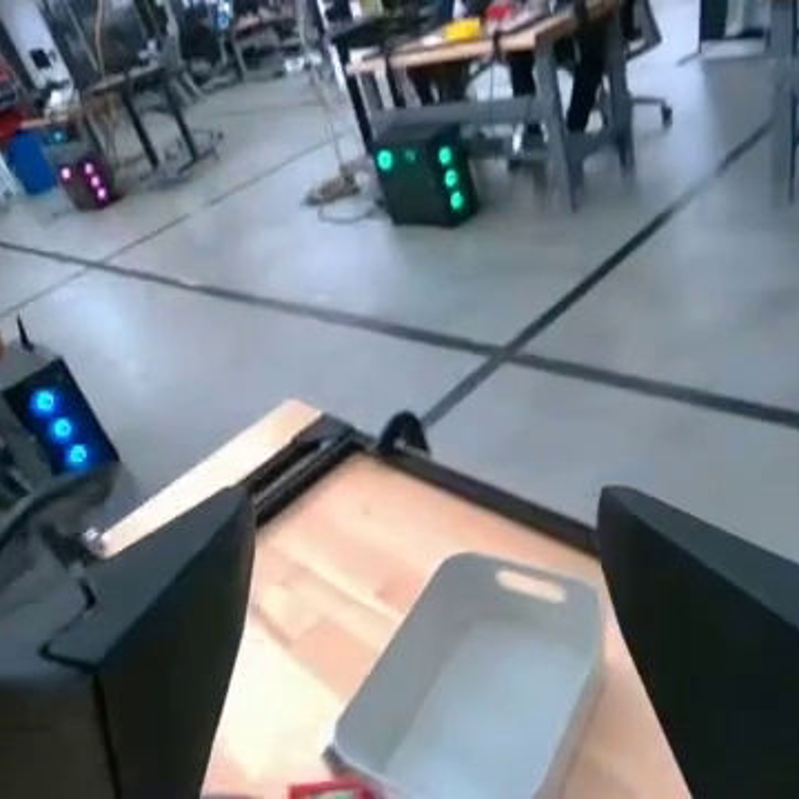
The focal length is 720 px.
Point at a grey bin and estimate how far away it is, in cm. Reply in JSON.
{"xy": [471, 653], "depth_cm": 60.8}
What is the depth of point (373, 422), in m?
2.507
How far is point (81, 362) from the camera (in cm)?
371.3
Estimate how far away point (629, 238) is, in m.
3.100
